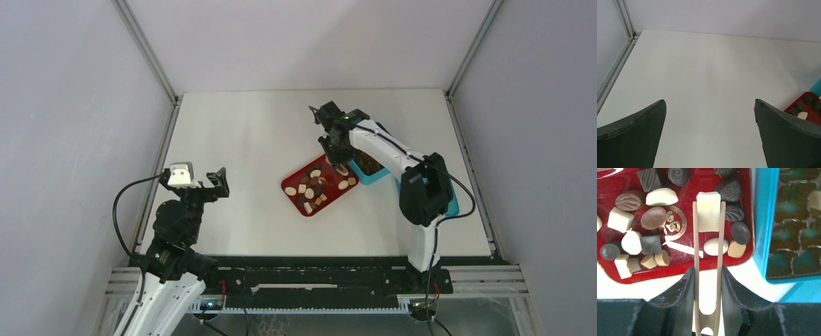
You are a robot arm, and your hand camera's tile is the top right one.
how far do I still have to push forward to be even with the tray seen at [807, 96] approx. 192 mm
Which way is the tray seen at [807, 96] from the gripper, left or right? right
